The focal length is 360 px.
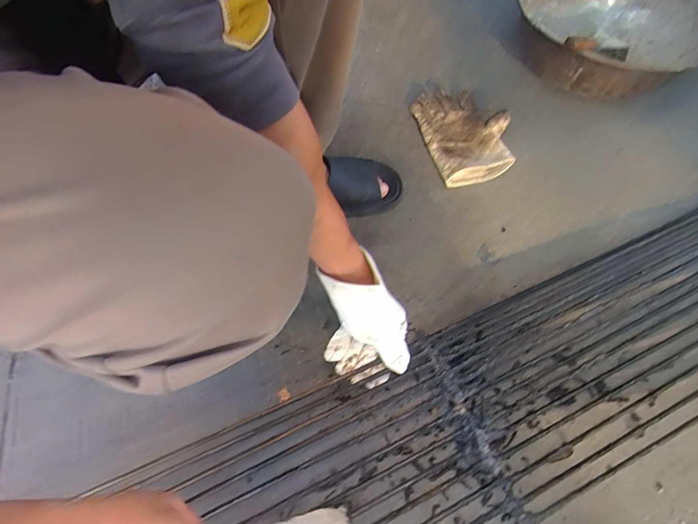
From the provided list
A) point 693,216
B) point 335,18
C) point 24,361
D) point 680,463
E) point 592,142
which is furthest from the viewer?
point 592,142

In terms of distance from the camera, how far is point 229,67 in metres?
0.244

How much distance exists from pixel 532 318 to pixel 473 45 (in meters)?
0.803

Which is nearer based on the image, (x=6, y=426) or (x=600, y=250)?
(x=6, y=426)

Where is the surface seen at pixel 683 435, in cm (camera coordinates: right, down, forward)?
(41.1, 21.3, 43.8)

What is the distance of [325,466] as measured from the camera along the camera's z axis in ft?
1.427

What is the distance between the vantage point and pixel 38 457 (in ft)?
1.465

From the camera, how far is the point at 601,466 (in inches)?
16.41

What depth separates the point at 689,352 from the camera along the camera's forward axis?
0.468 meters

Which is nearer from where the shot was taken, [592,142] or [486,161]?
[486,161]

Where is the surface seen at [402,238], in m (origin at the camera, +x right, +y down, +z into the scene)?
(0.087, -0.039, 0.579)

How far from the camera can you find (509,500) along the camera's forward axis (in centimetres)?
38.4

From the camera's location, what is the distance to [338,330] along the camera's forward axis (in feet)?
1.580

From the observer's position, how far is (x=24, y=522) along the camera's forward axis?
0.734ft

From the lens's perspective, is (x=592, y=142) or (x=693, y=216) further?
(x=592, y=142)

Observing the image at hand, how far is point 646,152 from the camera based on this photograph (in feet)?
2.440

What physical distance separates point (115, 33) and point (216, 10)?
0.507 feet

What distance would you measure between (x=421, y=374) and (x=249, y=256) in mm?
359

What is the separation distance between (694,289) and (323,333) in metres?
0.551

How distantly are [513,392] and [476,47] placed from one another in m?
0.872

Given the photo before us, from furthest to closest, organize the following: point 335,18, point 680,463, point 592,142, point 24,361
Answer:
point 592,142 → point 24,361 → point 680,463 → point 335,18

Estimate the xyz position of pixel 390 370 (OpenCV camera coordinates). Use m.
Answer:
(0.052, 0.137, 0.450)

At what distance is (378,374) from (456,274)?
19.8 centimetres
